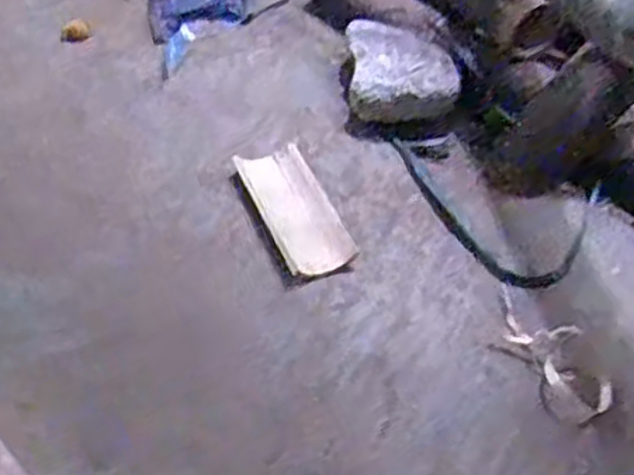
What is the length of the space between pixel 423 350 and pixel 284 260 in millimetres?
160

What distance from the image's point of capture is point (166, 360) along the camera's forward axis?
746 mm

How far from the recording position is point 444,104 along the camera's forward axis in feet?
2.94

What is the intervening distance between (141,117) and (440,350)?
0.41 metres

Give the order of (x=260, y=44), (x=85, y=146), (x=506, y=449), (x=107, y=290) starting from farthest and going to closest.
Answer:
(x=260, y=44) → (x=85, y=146) → (x=107, y=290) → (x=506, y=449)

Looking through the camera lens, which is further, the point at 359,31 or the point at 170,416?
the point at 359,31

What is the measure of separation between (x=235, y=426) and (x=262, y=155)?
0.30m

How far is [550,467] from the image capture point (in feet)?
2.29

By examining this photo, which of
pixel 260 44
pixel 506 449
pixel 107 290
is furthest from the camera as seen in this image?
pixel 260 44

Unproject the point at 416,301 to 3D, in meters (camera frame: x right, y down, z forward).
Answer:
(0.090, 0.059, 0.806)

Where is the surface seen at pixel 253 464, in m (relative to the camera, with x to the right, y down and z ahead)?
(-0.052, 0.185, 0.696)

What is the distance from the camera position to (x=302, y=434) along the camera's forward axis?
0.71m

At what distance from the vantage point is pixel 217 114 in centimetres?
93.8

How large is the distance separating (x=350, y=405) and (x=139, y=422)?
0.18 metres

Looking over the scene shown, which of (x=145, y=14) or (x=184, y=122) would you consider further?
(x=145, y=14)

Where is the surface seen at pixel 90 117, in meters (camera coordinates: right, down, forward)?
(-0.247, -0.130, 0.938)

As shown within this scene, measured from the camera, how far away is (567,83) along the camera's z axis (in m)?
0.90

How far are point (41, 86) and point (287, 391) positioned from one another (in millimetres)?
469

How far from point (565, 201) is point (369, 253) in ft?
0.70

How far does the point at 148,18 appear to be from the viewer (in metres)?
1.04

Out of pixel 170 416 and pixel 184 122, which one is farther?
pixel 184 122

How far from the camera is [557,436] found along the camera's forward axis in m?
0.72

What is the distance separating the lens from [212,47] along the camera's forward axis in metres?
1.01
